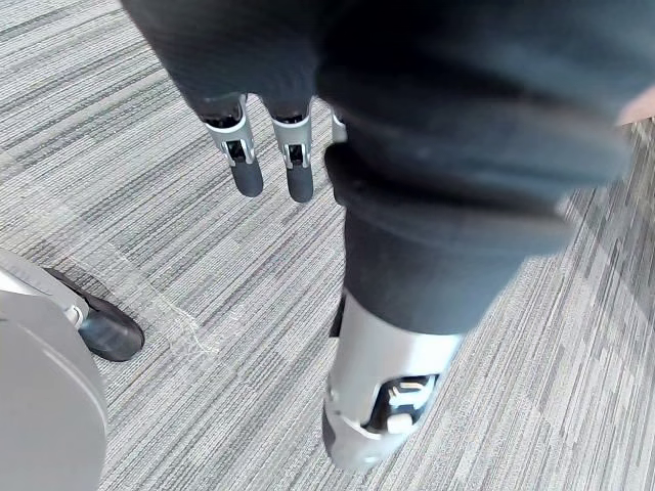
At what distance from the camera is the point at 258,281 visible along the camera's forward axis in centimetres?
61.0

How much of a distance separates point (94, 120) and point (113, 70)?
0.399 ft

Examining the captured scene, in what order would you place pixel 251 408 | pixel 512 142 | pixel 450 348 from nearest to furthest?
pixel 512 142
pixel 450 348
pixel 251 408

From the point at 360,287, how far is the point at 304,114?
86mm

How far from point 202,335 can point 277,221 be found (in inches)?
10.34

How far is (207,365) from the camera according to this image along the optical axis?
545mm

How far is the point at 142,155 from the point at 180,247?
0.624ft

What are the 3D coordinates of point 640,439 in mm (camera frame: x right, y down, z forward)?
(1038, 627, 1042)

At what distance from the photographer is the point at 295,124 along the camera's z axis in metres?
0.13

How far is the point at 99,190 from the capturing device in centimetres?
54.6

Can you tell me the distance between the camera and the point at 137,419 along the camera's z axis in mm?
490

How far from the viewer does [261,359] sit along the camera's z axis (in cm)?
58.4

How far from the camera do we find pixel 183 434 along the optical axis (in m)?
0.51

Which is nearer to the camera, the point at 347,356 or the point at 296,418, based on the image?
the point at 347,356

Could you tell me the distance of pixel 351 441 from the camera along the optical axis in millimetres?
77

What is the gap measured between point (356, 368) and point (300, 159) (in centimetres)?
12.2

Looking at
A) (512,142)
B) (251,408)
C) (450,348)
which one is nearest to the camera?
(512,142)

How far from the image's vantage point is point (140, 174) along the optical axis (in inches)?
22.75

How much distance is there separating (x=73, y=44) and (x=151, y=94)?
16.2 centimetres

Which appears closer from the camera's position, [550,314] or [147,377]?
[147,377]

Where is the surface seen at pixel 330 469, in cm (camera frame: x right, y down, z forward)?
(-1.1, 40.7, 59.5)

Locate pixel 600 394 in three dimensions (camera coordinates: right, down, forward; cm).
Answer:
(83.9, 44.1, 98.4)

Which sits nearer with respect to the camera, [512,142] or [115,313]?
[512,142]
